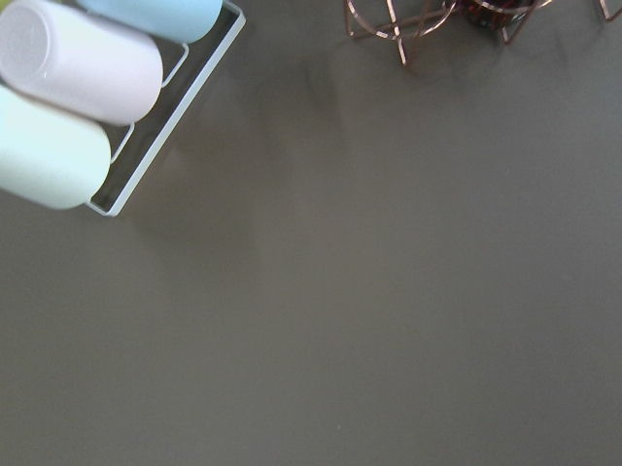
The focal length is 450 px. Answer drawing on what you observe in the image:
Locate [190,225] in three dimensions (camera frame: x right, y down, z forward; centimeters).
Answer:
(-11.0, -0.9, 41.3)

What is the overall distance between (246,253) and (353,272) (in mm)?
97

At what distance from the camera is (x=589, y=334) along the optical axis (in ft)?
1.233

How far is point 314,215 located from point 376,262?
0.227ft

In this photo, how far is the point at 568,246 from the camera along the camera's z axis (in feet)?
1.257

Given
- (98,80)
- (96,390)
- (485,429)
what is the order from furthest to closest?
(96,390), (485,429), (98,80)

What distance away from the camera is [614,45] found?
0.394 metres

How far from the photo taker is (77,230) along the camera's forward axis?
42.2 cm

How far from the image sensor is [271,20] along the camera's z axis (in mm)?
423

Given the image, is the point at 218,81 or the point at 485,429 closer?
the point at 485,429

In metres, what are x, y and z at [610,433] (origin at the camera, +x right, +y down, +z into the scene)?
(0.245, 0.162, 0.368)

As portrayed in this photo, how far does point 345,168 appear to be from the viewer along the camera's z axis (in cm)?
40.5

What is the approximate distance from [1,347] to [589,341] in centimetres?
52.2

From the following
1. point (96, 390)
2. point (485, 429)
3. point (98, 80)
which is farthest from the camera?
point (96, 390)

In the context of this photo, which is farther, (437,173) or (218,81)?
(218,81)

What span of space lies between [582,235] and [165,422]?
1.299ft

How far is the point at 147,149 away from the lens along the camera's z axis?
41.9 cm

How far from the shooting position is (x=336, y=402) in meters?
0.389

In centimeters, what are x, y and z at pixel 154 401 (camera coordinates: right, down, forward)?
(-14.0, 14.8, 40.3)

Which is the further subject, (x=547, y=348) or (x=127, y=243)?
(x=127, y=243)

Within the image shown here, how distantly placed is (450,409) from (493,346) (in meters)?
0.064

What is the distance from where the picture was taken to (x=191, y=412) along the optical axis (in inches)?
15.71

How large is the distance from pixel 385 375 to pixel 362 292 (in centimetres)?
7.3
